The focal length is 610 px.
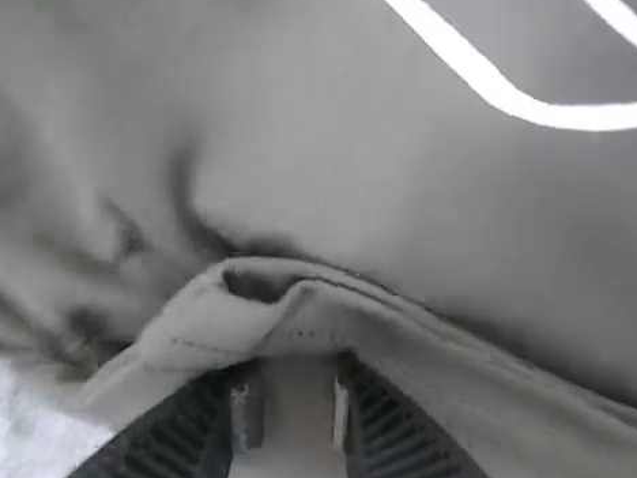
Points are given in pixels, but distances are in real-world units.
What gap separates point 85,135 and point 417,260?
0.068 m

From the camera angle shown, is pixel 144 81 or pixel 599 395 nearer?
pixel 144 81

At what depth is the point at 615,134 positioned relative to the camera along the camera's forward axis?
4.59 inches

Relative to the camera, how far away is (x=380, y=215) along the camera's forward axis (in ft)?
0.400

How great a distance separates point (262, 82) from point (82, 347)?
6.4cm

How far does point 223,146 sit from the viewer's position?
0.117m

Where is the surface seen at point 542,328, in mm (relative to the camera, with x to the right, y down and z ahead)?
(47, 19, 129)

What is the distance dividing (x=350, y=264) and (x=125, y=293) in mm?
46

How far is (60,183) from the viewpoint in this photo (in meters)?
0.116

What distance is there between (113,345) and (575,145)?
99 millimetres

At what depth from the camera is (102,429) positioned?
0.131 metres

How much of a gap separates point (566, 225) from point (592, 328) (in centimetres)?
2.4

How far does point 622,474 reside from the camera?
0.458 feet

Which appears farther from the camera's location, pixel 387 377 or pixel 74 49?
pixel 387 377

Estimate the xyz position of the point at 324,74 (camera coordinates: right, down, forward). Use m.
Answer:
(0.001, -0.030, 0.114)

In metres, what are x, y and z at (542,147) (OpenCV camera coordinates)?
(0.042, -0.017, 0.118)

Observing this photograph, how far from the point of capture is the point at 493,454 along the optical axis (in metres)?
0.139

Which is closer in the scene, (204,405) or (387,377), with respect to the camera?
(204,405)

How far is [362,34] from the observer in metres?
0.113

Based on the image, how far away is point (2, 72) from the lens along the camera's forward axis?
110 millimetres
